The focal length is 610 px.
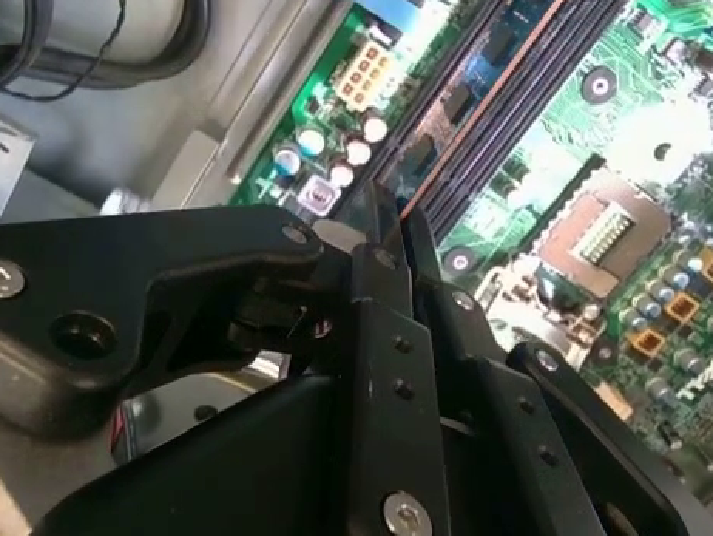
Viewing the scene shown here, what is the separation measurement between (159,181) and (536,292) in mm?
140

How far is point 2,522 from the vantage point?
6.1 centimetres

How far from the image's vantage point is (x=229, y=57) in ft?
0.638

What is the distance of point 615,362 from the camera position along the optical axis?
0.799 ft

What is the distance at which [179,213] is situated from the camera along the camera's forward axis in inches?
3.87

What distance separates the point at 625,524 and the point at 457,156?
127 mm

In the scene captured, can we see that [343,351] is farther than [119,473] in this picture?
Yes

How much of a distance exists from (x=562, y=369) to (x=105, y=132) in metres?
0.163

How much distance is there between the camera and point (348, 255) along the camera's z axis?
0.403ft

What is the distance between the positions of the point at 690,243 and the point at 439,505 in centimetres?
19.5

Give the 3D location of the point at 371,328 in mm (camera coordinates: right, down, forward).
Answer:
(2, 9, 93)

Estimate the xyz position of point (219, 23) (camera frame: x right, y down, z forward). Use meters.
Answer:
(-0.043, -0.077, 0.190)

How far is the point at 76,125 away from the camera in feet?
0.653

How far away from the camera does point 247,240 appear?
10.0cm

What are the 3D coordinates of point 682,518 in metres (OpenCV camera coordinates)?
(0.046, 0.036, 0.087)

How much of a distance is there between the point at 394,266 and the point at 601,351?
149mm

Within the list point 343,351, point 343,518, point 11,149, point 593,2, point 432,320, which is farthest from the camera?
point 593,2

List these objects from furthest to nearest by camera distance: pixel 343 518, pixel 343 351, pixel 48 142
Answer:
pixel 48 142, pixel 343 351, pixel 343 518

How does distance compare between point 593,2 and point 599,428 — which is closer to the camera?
point 599,428

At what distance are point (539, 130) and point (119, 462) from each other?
0.170m

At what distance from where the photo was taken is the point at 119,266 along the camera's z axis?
80 mm

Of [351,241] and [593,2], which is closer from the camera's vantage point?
[351,241]

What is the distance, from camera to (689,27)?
0.616ft
